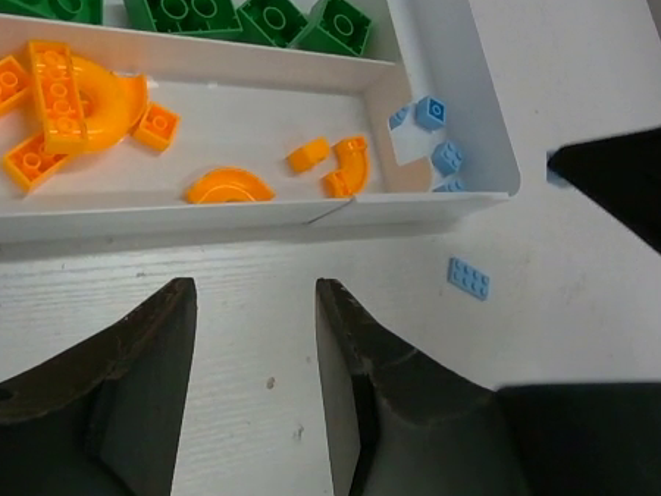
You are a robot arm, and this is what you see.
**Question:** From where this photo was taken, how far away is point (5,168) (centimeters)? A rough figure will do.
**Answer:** 21 centimeters

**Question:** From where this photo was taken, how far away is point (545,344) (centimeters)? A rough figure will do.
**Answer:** 40 centimeters

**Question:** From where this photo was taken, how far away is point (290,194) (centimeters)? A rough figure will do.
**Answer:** 30 centimeters

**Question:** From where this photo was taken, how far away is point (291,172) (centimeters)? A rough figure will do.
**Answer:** 30 centimeters

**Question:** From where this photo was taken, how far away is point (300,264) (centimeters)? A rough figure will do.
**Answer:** 29 centimeters

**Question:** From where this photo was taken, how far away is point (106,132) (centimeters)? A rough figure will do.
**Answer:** 23 centimeters

